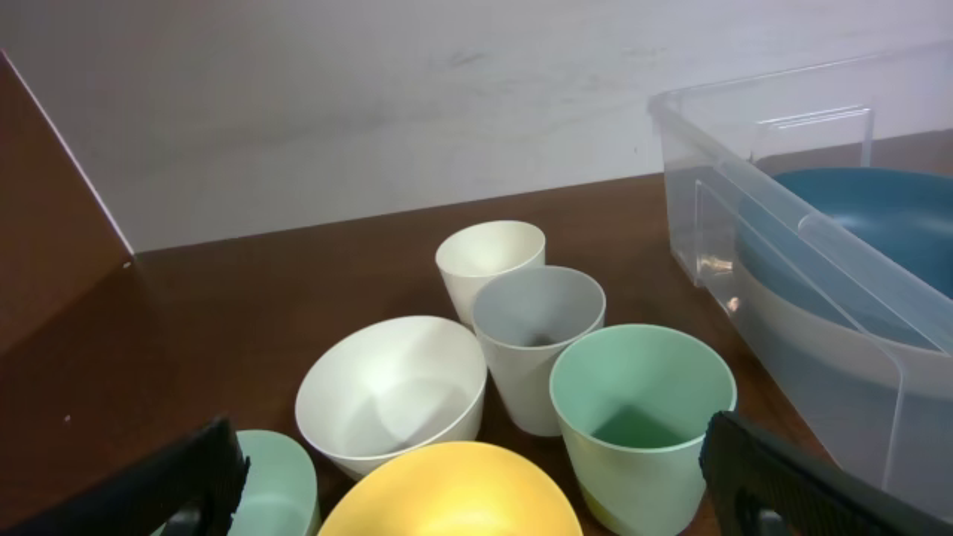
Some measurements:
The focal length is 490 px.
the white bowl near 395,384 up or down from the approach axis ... down
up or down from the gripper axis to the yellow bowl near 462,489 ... down
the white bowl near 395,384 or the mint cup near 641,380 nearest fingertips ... the mint cup
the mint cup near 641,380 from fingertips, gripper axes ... 86 mm to the right / 92 mm down / 132 mm forward
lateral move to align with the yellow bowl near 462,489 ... 8 mm to the left
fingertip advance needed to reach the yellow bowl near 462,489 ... 100 mm
